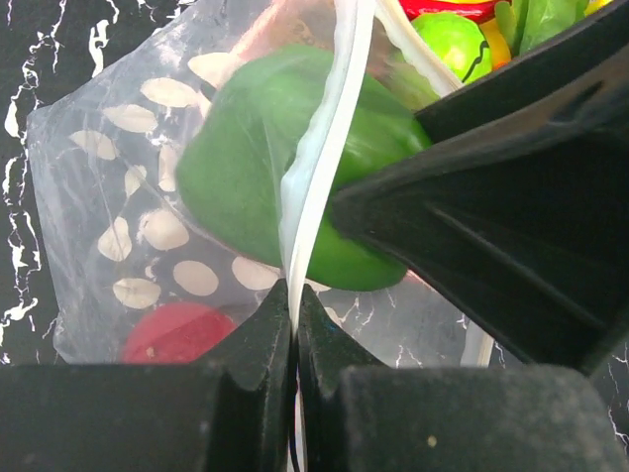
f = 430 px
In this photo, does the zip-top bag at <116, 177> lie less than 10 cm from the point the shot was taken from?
Nope
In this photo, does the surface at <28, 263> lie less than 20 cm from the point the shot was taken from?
Nope
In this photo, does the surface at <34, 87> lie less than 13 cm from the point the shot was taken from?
Nope
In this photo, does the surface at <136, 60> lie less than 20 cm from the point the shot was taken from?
Nope
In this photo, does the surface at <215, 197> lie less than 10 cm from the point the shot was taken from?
Nope
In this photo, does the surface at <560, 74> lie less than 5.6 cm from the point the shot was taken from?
Nope
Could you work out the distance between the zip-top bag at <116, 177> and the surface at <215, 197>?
18 cm
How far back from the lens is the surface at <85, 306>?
29 cm
